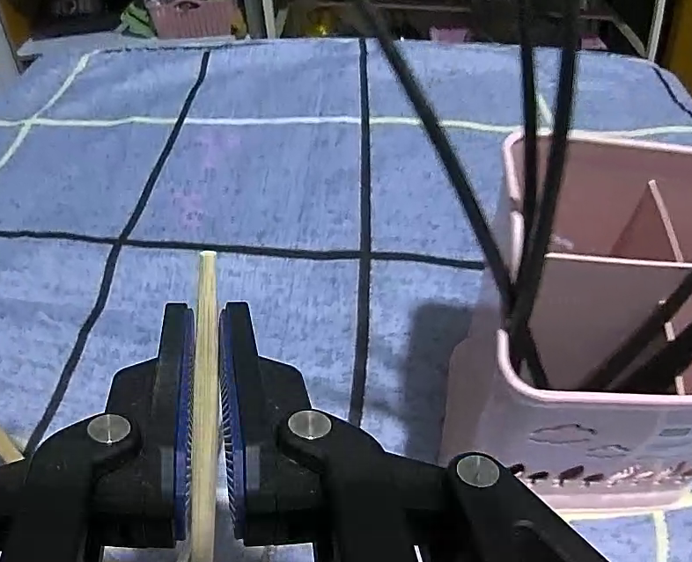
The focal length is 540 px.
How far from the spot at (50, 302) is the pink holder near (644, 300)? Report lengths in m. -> 0.327 m.
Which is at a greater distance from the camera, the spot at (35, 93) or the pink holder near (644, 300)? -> The spot at (35, 93).
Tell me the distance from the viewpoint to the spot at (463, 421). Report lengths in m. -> 0.233 m.
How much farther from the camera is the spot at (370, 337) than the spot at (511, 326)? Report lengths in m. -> 0.129 m.
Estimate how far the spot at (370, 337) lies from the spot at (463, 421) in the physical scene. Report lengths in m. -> 0.086 m.
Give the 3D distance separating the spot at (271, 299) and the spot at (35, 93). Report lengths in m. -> 0.385 m.
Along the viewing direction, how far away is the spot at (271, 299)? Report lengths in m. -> 0.320 m.
